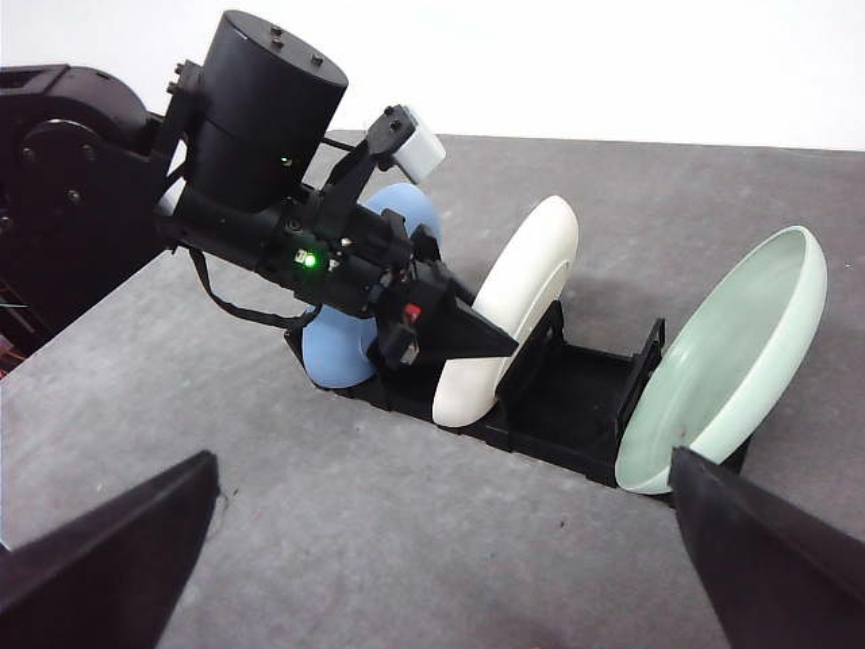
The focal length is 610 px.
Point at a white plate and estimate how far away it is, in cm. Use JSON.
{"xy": [527, 277], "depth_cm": 38.6}
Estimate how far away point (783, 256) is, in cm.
41.0
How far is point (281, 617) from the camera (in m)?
0.455
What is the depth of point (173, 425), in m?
0.651
